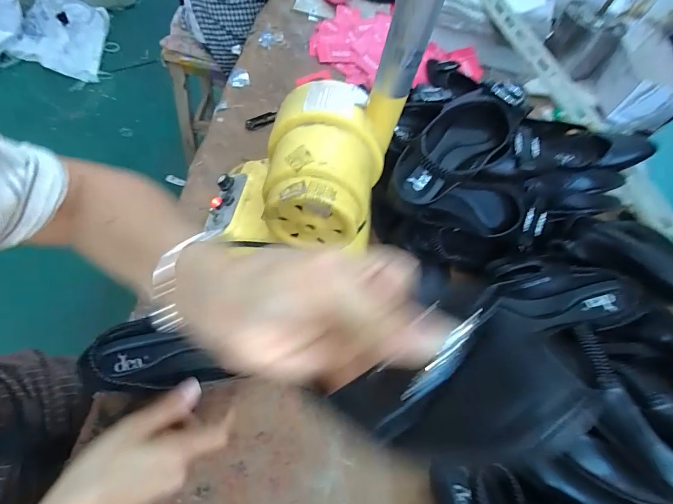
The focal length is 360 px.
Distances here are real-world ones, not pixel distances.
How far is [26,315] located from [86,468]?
1.801 ft

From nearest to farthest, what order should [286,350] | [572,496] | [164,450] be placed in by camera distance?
[286,350] < [164,450] < [572,496]

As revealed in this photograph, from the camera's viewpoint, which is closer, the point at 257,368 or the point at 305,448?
the point at 257,368

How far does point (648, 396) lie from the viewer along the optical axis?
32.4 cm

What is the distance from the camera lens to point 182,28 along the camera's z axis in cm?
100.9

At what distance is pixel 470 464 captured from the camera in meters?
0.352

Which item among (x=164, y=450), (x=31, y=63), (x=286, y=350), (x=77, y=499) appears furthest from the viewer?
(x=31, y=63)

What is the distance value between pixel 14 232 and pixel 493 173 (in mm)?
472

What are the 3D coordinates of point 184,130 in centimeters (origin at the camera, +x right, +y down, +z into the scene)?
(-50.2, -40.0, 118.3)

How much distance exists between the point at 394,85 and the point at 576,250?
335mm

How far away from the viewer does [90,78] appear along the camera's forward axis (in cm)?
160.2

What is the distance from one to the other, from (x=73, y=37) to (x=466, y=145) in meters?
2.014

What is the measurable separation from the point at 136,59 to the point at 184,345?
1.862 m

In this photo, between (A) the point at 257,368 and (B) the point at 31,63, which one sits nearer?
(A) the point at 257,368

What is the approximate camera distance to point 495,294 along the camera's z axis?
0.466m

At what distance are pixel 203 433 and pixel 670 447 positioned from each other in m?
0.421

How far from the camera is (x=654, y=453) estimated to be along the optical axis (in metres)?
0.326

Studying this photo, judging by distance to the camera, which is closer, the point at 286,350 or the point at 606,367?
the point at 286,350

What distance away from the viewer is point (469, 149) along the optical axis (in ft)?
1.446

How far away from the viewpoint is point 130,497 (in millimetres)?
280

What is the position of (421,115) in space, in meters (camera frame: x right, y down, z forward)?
(0.113, -0.182, 0.479)

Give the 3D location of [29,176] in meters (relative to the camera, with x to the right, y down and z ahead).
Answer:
(-0.203, -0.050, 0.237)

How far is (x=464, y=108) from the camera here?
440mm
